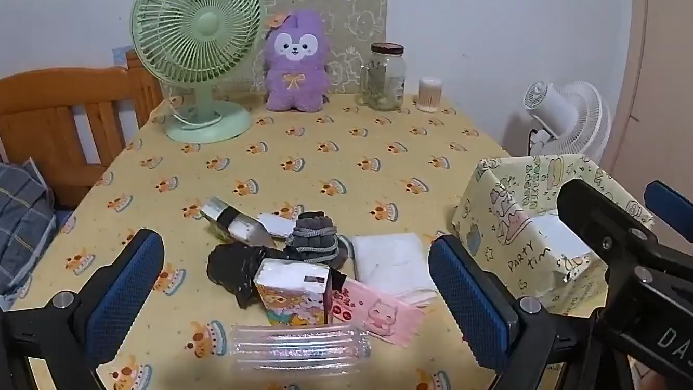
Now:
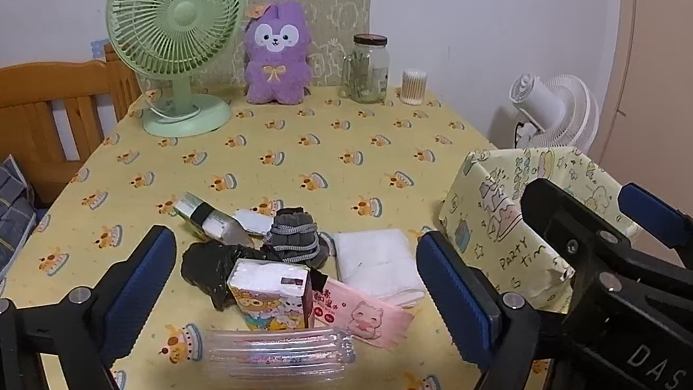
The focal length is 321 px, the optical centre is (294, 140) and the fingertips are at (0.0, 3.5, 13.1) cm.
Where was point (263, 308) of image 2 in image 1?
[286, 305]
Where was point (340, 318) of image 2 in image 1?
[357, 316]
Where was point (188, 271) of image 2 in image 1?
[213, 270]
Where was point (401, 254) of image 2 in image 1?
[416, 256]
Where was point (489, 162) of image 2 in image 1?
[500, 169]
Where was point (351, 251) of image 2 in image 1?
[368, 253]
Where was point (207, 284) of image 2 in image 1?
[232, 283]
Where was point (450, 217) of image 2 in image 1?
[463, 222]
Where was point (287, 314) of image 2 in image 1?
[308, 311]
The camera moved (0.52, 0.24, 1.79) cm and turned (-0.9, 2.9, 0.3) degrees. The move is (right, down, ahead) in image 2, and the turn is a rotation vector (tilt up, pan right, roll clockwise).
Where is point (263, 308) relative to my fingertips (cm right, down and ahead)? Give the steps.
Match in image 1: (286, 305)
Lens distortion: too large to triangulate
Depth by eye ≈ 19.6 cm
Right of the camera ≈ -2.1 cm
Down from the camera ≈ 11.4 cm
From the fingertips = (right, down, depth) - fingertips = (-2.1, 11.4, 19.6) - (0.0, 3.5, 13.1) = (-2.1, 7.9, 6.5) cm
Between the fingers? no
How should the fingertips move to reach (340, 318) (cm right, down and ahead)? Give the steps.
Match in image 1: (357, 316)
Lens distortion: large, but it has little effect on this depth
With the camera's turn undone = (357, 316) rotated by (0.9, -2.9, -0.3) degrees = (341, 308)
Shift in y = 308 - 318 = -10 px
Pixels from centre = 308 - 140 = 168 px
Depth = (focal length * move down - pixels from centre * move ahead) / shift = (321 * 0.24 - 168 * 1.79) / (-10) = (77.04 - 300.72) / (-10) = -223.68 / (-10) = 22.4 cm
Right of the camera ≈ 3.6 cm
Down from the camera ≈ 14.1 cm
From the fingertips = (right, down, depth) - fingertips = (3.6, 14.1, 22.4) - (0.0, 3.5, 13.1) = (3.6, 10.6, 9.3) cm
Between the fingers? no
